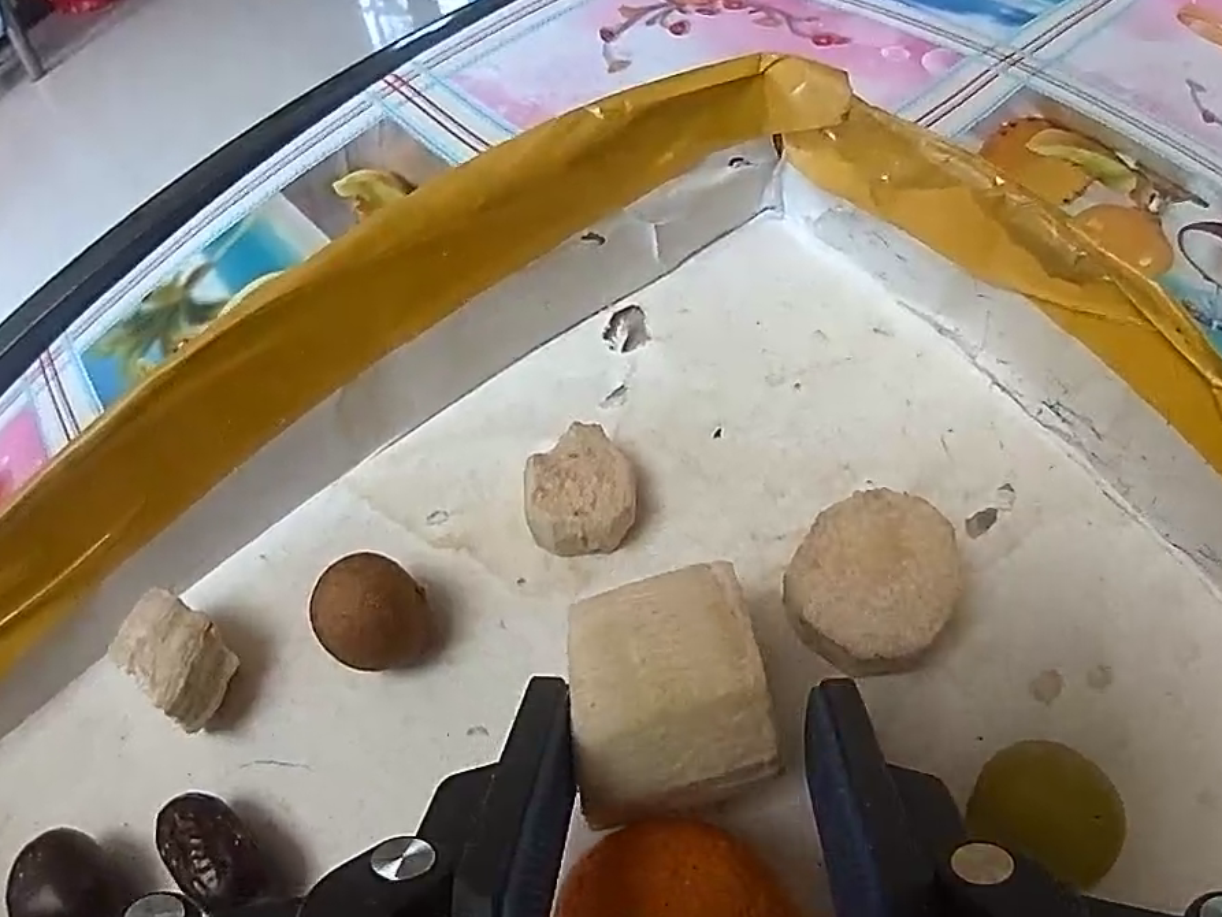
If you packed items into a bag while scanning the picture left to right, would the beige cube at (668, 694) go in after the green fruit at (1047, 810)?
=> No.
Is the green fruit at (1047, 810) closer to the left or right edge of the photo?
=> Right.
